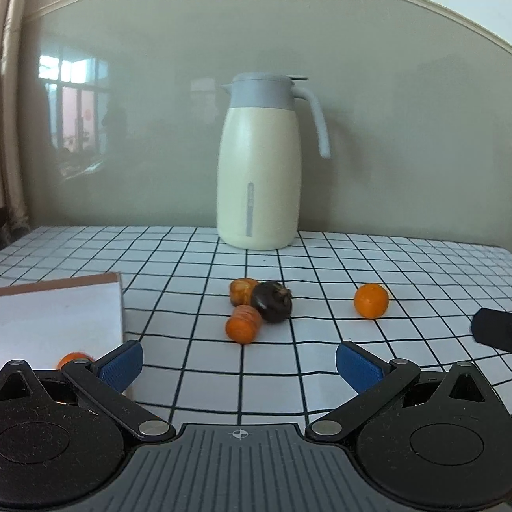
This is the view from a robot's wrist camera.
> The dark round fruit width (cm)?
3.9 centimeters
